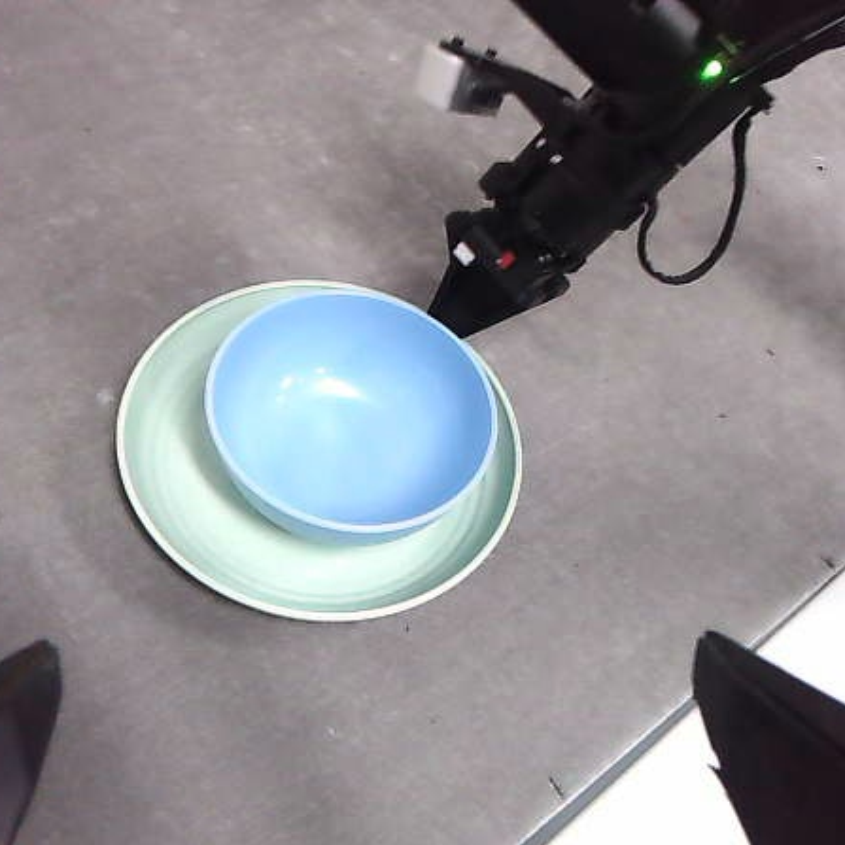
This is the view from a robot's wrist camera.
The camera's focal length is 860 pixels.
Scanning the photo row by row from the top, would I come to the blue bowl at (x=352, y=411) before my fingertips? yes
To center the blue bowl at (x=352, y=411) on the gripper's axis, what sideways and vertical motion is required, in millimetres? 16 millimetres left, 68 millimetres down
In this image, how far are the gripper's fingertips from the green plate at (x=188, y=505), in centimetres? 30.0 centimetres
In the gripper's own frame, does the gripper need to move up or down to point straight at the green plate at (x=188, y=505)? down
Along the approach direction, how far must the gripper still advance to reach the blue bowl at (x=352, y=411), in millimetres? 334 millimetres
